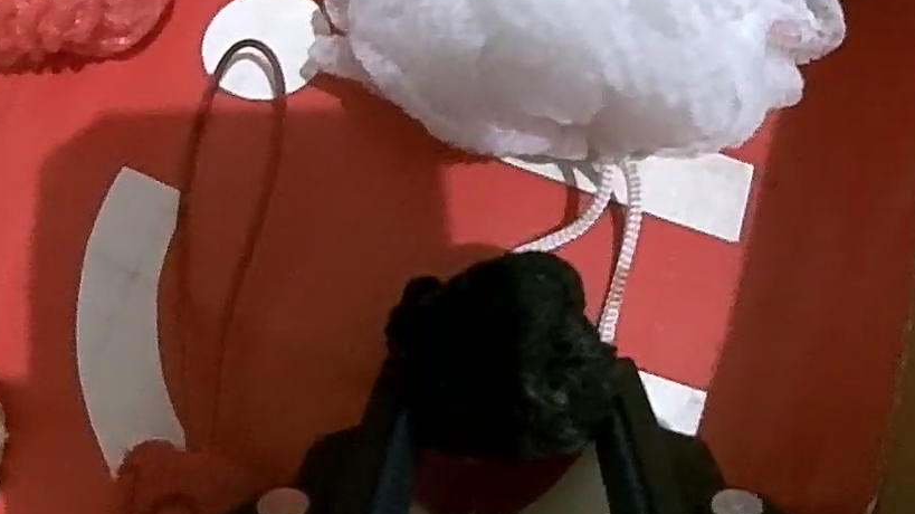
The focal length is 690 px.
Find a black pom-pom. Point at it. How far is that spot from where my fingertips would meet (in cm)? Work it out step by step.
Where the fingertips would meet: at (510, 394), depth: about 12.9 cm
Black pom-pom: at (499, 365), depth: about 10.2 cm
Forward = object depth - fingertip depth = 10.2 - 12.9 = -2.7 cm
Right of the fingertips: about -0.2 cm
Down from the fingertips: about -1.2 cm
Distance = sqrt(forward^2 + right^2 + down^2) = sqrt((-2.7)^2 + (-0.2)^2 + (-1.2)^2) = 3.0 cm
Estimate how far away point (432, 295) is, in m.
0.116
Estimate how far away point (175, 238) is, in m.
0.135
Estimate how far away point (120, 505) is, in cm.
11.0
